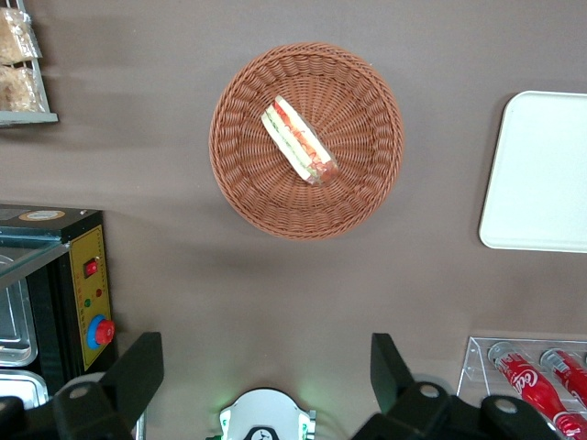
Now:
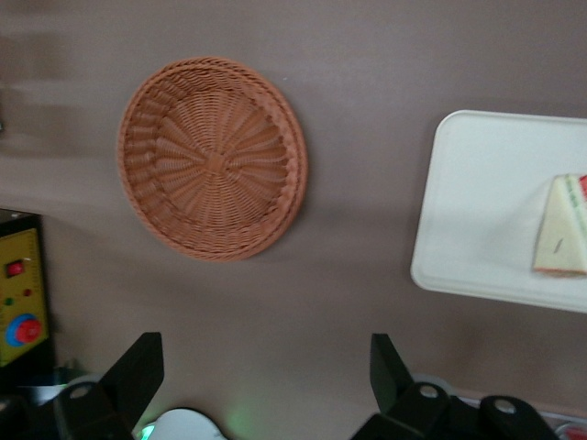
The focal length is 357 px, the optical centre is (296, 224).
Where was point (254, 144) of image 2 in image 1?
[342, 126]
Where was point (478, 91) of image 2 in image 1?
[539, 72]
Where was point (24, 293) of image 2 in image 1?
[96, 294]
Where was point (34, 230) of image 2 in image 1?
[100, 227]
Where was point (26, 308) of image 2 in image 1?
[98, 309]
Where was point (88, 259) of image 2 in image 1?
[157, 253]
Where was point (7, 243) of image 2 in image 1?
[83, 241]
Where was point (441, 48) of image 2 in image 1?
[511, 34]
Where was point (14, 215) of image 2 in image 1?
[82, 213]
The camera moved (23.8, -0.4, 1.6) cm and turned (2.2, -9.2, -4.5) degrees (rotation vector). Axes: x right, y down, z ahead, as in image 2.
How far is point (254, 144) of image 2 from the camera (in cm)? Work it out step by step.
Match in image 1: (342, 126)
Lens distortion: small
Corrected for the turn = (342, 126) rotated by (-2.2, 9.2, 4.5) degrees = (409, 144)
Shift in x = 409 - 254 = 155 px
Pixels from centre = 409 - 296 = 113 px
Depth = (focal length * move right - pixels from centre * move ahead) / shift = (357 * 23.8 - 113 * 1.6) / 155 = (8496.6 - 180.8) / 155 = 8315.8 / 155 = 53.7 cm
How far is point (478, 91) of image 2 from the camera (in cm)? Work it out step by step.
Match in image 1: (539, 72)
Lens distortion: small
Corrected for the turn = (539, 72) rotated by (-2.2, 9.2, 4.5) degrees = (642, 92)
Shift in x = 642 - 478 = 164 px
Pixels from centre = 642 - 296 = 346 px
Depth = (focal length * move right - pixels from centre * move ahead) / shift = (357 * 23.8 - 346 * 1.6) / 164 = (8496.6 - 553.6) / 164 = 7943 / 164 = 48.4 cm
